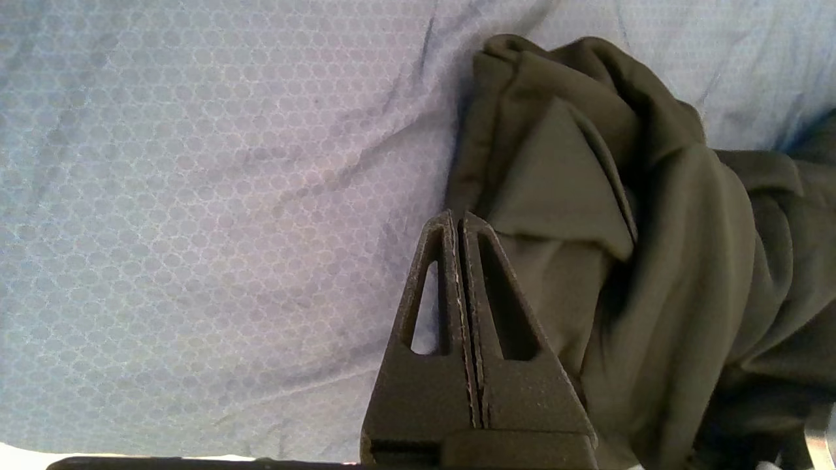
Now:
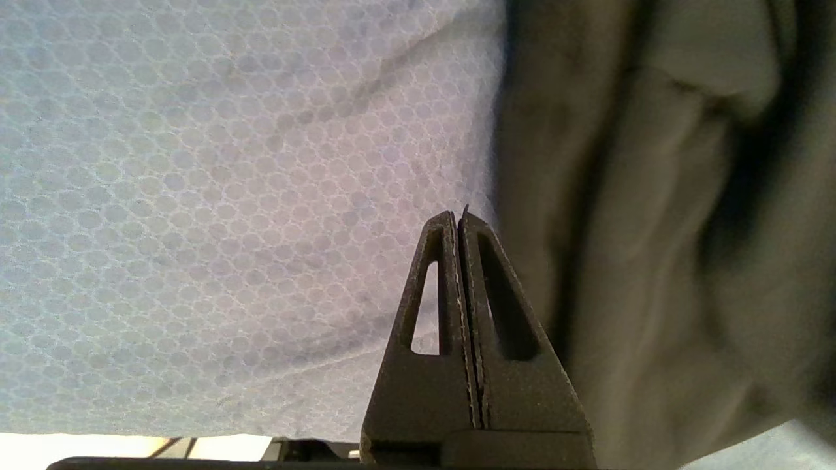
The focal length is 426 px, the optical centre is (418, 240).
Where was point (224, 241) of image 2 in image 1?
[233, 286]
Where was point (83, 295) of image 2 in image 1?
[119, 328]
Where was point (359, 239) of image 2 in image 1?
[340, 285]
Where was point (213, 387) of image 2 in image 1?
[216, 406]
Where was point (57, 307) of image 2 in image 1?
[98, 338]
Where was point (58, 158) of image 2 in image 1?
[114, 223]
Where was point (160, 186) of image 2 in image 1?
[188, 243]
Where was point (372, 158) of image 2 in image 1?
[352, 222]
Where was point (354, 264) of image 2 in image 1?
[336, 305]
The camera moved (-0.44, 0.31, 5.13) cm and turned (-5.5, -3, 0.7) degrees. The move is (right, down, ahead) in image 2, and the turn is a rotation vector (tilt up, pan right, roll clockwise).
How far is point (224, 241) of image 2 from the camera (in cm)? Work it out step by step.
Same point in image 1: (233, 286)
Lens distortion: small
Without the rotation = (233, 286) rotated by (5.5, 3, -0.7) degrees = (260, 246)
Parallax in x = 260 − 224 = 36 px
Pixels from centre = 260 − 418 = -158 px
Depth = (focal length × move right − pixels from centre × move ahead) / parallax = (426 × (-0.44) − (-158) × 5.13) / 36 = (-187.44 − (-810.54)) / 36 = 623.1 / 36 = 17.3 cm
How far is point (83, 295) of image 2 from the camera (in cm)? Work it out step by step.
Same point in image 1: (119, 328)
Lens distortion: small
Without the rotation = (119, 328) rotated by (5.5, 3, -0.7) degrees = (156, 287)
Parallax in x = 156 − 83 = 73 px
Pixels from centre = 156 − 418 = -262 px
Depth = (focal length × move right − pixels from centre × move ahead) / parallax = (426 × (-0.44) − (-262) × 5.13) / 73 = (-187.44 − (-1344.06)) / 73 = 1156.62 / 73 = 15.8 cm
